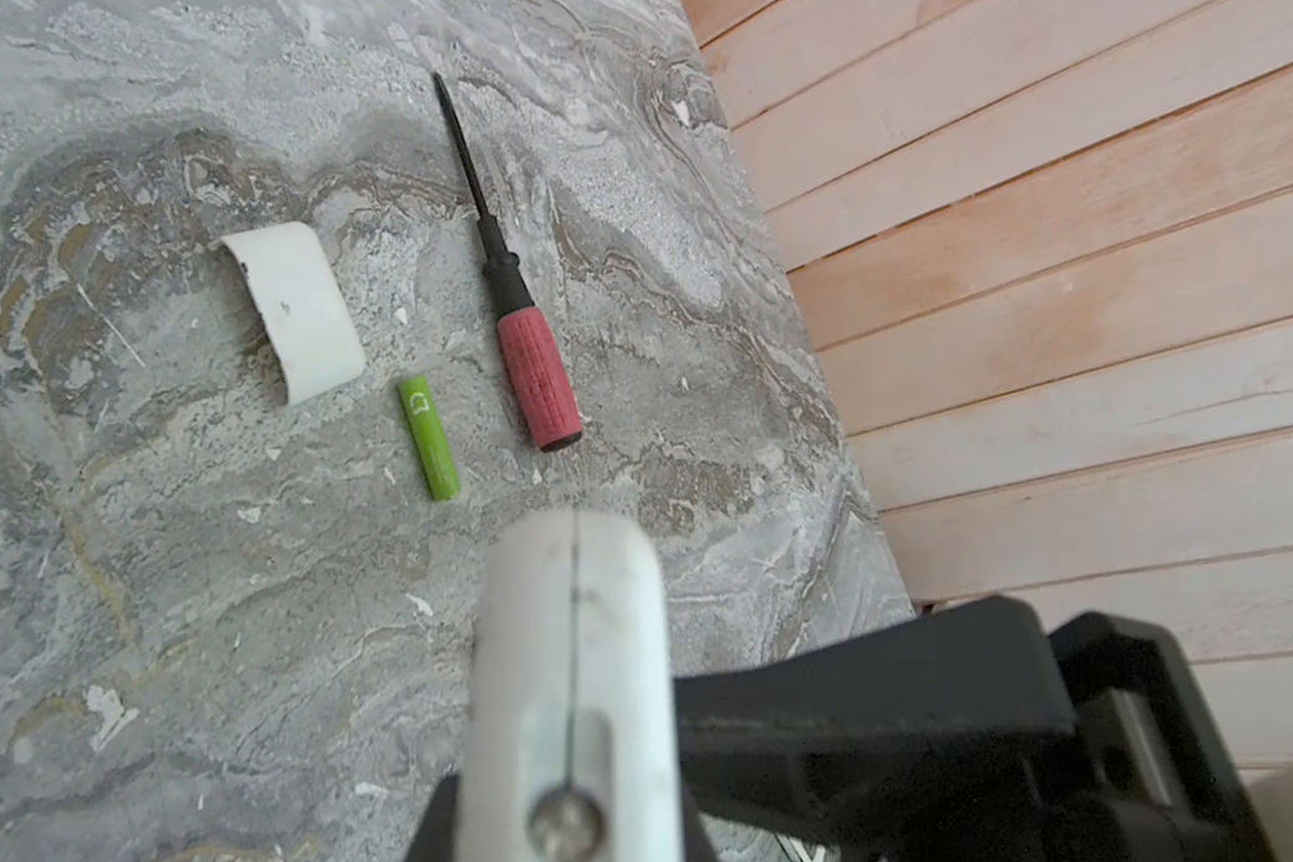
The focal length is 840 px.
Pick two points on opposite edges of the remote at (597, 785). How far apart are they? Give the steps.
Actual size: about 1.9 cm
Edges: (460, 785), (678, 785)
Size in the image = 678 - 460 = 218 px
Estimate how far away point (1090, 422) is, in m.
0.597
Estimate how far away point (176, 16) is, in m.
0.279
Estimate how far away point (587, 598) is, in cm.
8.2
